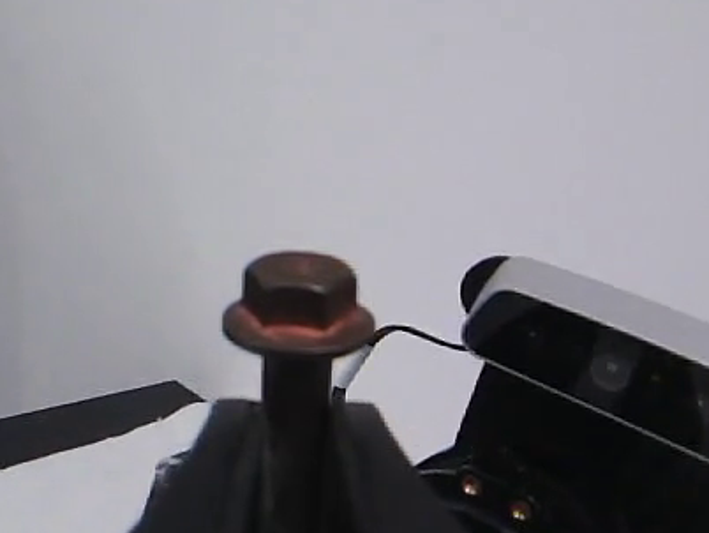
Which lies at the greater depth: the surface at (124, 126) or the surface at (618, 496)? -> The surface at (124, 126) sits farther back.
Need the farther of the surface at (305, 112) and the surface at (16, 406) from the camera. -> The surface at (16, 406) lies farther out.
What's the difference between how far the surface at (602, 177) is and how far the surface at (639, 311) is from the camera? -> The surface at (602, 177) is 53.2 centimetres farther back.
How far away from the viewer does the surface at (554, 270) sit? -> The depth is 23.0 centimetres.
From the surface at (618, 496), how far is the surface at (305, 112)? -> Roughly 67.8 centimetres in a straight line.
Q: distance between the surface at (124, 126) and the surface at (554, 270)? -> That's roughly 80.9 centimetres.
